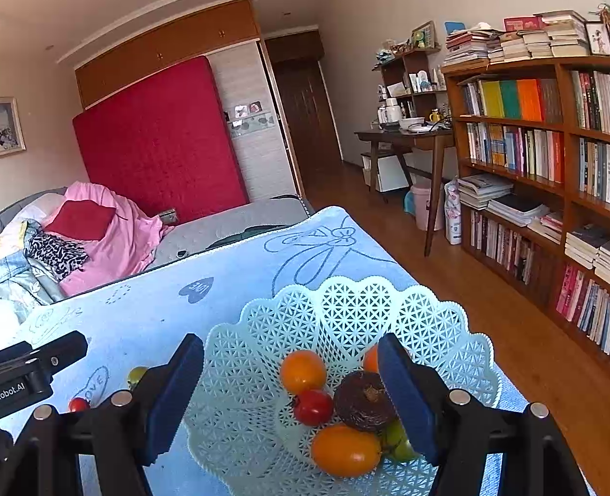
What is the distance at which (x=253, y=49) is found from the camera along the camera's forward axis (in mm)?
2844

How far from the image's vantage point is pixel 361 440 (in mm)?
146

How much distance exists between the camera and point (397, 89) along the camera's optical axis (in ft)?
7.378

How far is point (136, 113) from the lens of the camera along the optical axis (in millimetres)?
2636

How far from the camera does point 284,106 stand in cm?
498.9

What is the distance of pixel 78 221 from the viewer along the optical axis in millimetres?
1498

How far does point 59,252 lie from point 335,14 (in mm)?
4087

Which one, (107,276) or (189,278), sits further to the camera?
(107,276)

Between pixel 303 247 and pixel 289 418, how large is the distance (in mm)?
304

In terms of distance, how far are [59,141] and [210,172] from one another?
6.006 ft

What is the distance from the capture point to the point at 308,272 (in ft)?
1.335

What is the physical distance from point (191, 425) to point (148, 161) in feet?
10.724

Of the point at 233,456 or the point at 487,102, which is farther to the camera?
the point at 487,102

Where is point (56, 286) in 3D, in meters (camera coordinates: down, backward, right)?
(0.147, -0.913, -1.035)

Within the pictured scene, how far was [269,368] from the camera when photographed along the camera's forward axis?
241 mm

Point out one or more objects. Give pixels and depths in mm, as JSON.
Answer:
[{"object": "red tomato", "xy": [313, 407], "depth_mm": 181}, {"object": "dark brown fruit", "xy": [361, 407], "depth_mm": 152}, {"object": "pale green lattice basket", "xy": [340, 313], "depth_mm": 275}, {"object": "green fruit", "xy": [398, 439], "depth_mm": 142}]

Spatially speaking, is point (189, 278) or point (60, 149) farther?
point (60, 149)

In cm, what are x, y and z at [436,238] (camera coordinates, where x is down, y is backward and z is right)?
(-7.4, -195.4, 92.6)
